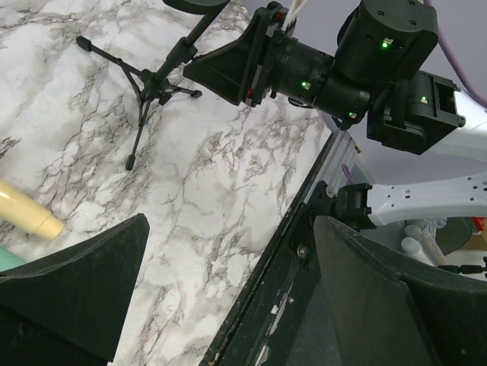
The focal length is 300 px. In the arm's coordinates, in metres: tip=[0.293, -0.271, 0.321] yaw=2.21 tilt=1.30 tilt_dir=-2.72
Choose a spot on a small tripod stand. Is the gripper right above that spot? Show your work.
Small tripod stand: at (157, 88)
Where the gripper would land: (95, 266)
Gap right in the picture ≈ 0.034 m
Gap up in the picture ≈ 0.252 m
Picture right, in the arm's axes = (cos(yaw), sin(yaw)) = (cos(2.21), sin(2.21)) = (-0.597, 0.803)
Picture up, in the arm's axes = (-sin(yaw), cos(yaw)) = (-0.803, -0.597)
Move = gap right × picture right + gap up × picture up = 0.034 × (-0.597, 0.803) + 0.252 × (-0.803, -0.597) = (-0.223, -0.123) m
Target = tip + move = (0.293, -0.271) + (-0.223, -0.123) = (0.070, -0.394) m
Length of the move = √((-0.223)² + (-0.123)²) = 0.255 m
Lined up (within 0.02 m)? 0.255 ≥ 0.02, so no
